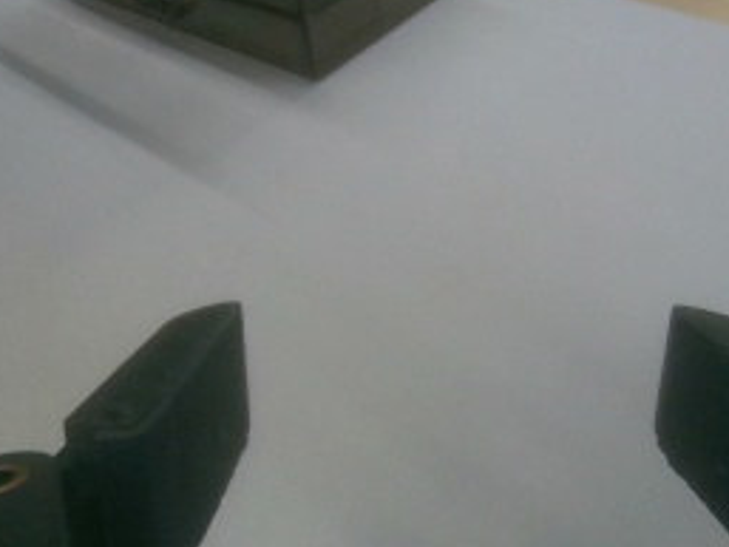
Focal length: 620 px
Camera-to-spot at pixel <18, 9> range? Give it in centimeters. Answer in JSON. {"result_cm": 43.6}
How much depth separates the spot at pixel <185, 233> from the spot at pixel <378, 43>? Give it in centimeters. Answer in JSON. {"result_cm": 8.8}
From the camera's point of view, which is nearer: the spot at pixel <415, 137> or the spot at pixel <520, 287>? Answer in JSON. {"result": "spot at pixel <520, 287>"}
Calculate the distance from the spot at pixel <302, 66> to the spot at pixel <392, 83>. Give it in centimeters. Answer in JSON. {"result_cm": 4.9}
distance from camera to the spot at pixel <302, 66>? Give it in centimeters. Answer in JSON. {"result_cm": 33.6}
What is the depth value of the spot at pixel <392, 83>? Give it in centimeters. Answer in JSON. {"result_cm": 33.3}
